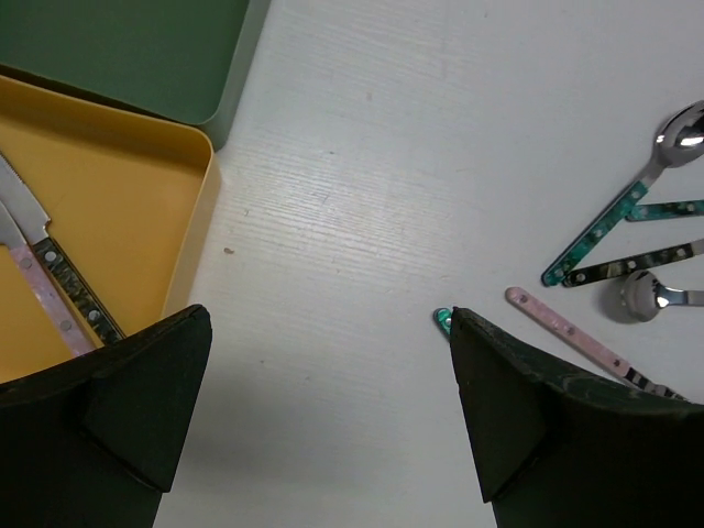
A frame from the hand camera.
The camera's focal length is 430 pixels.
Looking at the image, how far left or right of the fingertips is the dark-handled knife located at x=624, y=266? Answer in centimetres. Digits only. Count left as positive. -23
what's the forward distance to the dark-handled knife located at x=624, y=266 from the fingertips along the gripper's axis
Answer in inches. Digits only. 5
